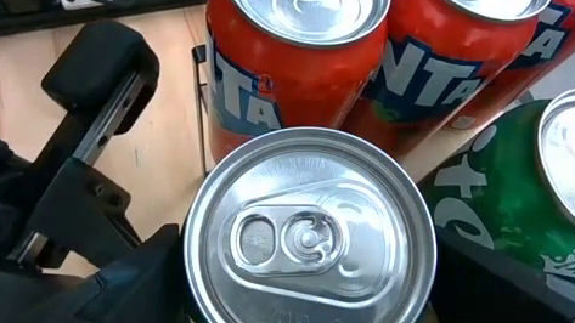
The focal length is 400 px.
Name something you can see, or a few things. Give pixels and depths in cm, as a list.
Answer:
- orange cans (299,37): 12.1 cm
- green can (310,255): 8.8 cm

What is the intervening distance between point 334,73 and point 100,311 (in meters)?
0.097

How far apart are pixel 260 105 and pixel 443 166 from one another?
0.247 feet

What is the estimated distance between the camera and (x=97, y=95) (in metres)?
0.152

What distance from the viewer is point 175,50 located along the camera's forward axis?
431 millimetres

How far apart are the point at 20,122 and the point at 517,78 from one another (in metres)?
0.408

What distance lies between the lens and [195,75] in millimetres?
420

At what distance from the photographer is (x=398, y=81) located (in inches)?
6.49

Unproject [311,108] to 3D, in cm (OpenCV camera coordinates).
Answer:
(0.8, -1.8, 13.9)

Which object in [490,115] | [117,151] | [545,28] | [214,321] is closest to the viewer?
[214,321]

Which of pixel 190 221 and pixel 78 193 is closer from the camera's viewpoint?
pixel 190 221

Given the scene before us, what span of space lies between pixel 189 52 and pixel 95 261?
32.7 centimetres

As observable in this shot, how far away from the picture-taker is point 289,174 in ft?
0.317

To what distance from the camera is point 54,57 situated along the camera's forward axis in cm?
40.3

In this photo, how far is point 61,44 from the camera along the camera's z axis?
41.1 cm

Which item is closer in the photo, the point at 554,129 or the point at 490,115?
the point at 554,129

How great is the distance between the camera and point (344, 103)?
0.148 m

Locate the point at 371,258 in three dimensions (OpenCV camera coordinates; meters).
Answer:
(0.019, 0.022, 0.089)
